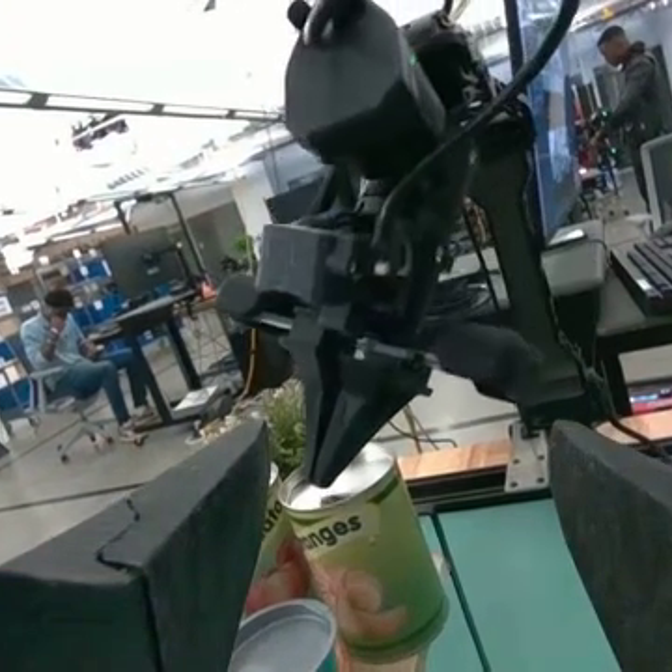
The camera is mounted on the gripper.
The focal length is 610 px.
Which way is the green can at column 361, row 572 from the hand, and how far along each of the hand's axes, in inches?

left: 0.3 inches, down: 6.1 inches, forward: 5.8 inches

